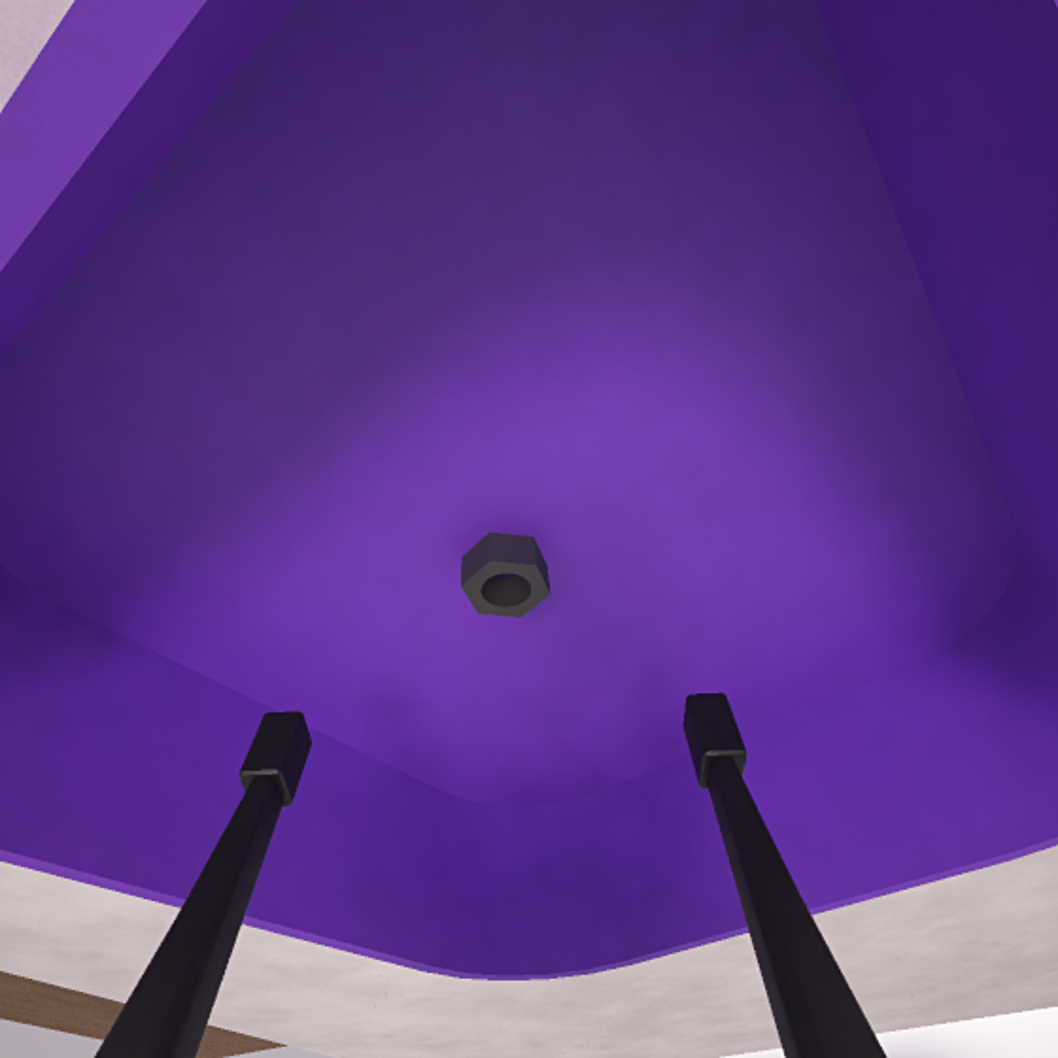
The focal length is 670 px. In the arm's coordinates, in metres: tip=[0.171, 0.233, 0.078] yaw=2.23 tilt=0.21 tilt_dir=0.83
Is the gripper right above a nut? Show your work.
Nut: pixel (511, 588)
Where the gripper would land: (491, 547)
Gap right in the image ≈ 0.004 m
Gap up in the image ≈ -0.012 m
Image right, in the arm's axes = (cos(yaw), sin(yaw)) = (cos(2.23), sin(2.23)) = (-0.612, 0.790)
Image up, in the arm's axes = (-sin(yaw), cos(yaw)) = (-0.790, -0.612)
Move = gap right × image right + gap up × image up = 0.004 × (-0.612, 0.790) + (-0.012) × (-0.790, -0.612) = (0.007, 0.011) m
New position = tip + move = (0.171, 0.233) + (0.007, 0.011) = (0.178, 0.244) m
Distance to move = √(0.007² + 0.011²) = 0.013 m
Lined up (within 0.02 m)? 0.013 < 0.02, so yes
